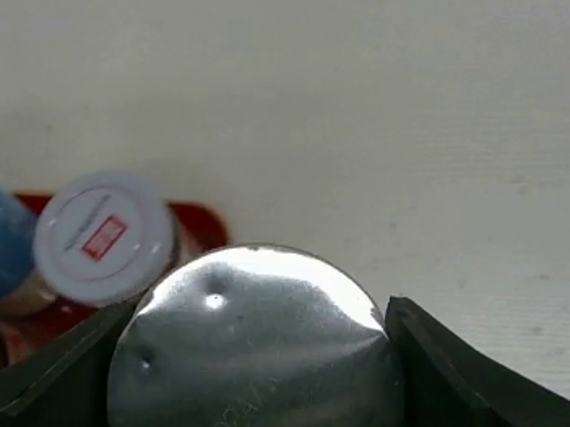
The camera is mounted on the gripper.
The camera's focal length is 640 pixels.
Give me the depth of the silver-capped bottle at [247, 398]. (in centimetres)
~11.5 cm.
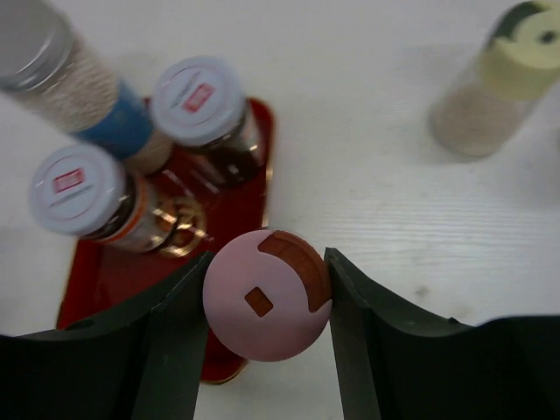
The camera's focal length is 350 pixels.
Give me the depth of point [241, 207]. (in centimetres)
~30.3 cm.
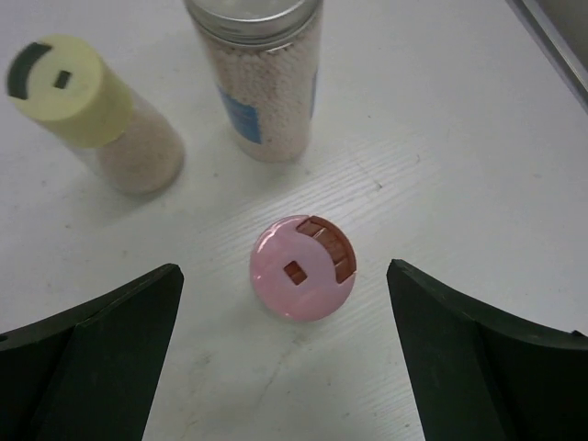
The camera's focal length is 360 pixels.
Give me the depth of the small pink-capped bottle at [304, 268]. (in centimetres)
~15.5 cm.
